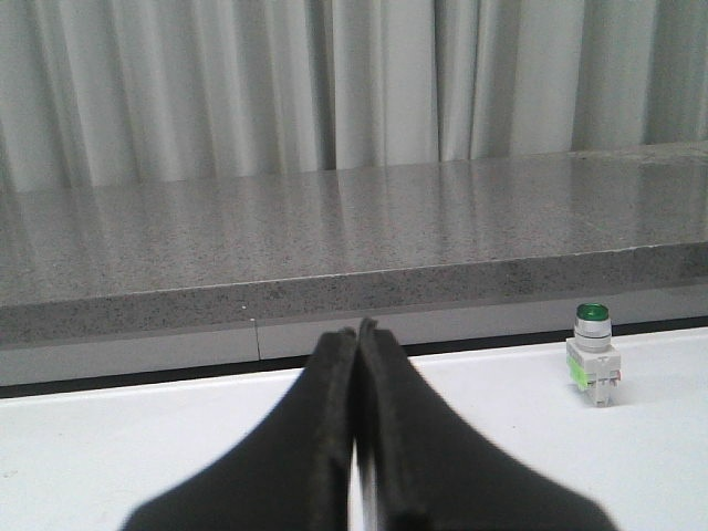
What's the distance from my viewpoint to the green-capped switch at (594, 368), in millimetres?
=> approximately 437 mm
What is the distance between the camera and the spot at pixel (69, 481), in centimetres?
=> approximately 40.5 cm
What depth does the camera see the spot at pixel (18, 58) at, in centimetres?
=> approximately 103.2 cm
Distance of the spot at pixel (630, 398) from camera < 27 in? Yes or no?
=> yes
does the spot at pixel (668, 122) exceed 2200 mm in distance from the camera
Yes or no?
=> no
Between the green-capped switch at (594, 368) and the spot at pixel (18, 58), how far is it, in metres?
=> approximately 1.113 m
